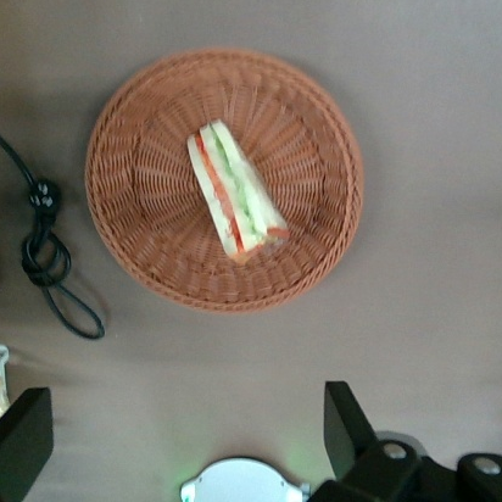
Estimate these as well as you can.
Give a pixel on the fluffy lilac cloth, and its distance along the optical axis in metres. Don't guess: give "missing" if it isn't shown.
missing
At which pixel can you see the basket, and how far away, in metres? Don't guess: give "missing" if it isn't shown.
<137, 227>, 0.55 metres
